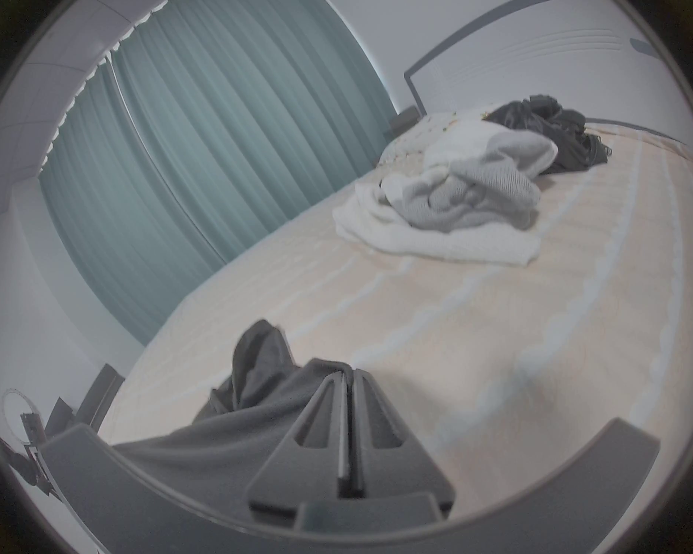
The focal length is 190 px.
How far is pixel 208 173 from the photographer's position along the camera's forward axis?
1.06 m

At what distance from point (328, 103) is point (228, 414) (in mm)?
1622

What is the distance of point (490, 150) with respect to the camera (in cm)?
14.7

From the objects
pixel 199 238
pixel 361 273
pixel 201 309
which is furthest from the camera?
pixel 199 238

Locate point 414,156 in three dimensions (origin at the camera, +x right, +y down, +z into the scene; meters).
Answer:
(0.270, -0.476, 0.667)

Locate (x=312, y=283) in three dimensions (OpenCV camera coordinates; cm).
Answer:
(-5.3, 1.0, 29.4)

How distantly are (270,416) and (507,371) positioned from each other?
15.9cm

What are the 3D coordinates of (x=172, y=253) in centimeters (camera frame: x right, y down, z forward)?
(-143.1, -18.8, 123.6)

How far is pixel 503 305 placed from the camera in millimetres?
117

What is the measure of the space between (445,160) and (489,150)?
82 mm

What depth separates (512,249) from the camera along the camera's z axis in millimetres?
132

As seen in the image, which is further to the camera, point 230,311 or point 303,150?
point 303,150

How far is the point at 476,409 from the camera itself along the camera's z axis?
8.2cm

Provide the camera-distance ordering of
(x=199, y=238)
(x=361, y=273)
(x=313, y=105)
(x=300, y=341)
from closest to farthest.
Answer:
1. (x=300, y=341)
2. (x=361, y=273)
3. (x=313, y=105)
4. (x=199, y=238)

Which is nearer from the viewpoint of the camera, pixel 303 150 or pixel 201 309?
pixel 201 309

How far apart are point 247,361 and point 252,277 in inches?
14.78

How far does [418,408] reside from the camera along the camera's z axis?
0.327 feet

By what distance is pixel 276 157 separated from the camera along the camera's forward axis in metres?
1.14

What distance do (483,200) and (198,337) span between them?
1.913 feet

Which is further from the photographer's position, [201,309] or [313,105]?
[313,105]

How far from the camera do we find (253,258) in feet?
2.43

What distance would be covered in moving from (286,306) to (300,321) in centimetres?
5.6

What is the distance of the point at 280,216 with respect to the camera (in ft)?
4.36
